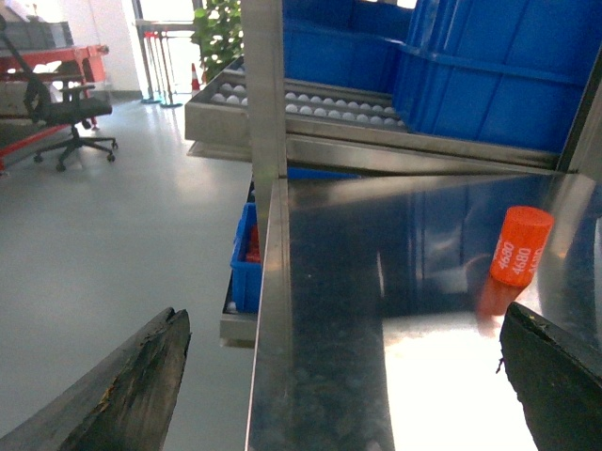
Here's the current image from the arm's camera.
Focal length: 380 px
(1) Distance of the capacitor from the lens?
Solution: The camera is 414 mm from the capacitor.
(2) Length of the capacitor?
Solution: Approximately 95 mm.
